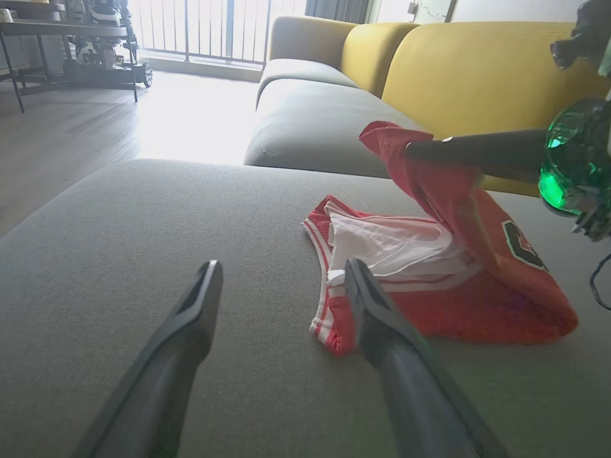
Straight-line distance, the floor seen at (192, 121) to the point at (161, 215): 191 cm.
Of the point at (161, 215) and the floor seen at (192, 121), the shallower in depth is the point at (161, 215).
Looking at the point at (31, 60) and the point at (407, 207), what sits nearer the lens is the point at (407, 207).
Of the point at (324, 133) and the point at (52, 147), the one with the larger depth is the point at (52, 147).
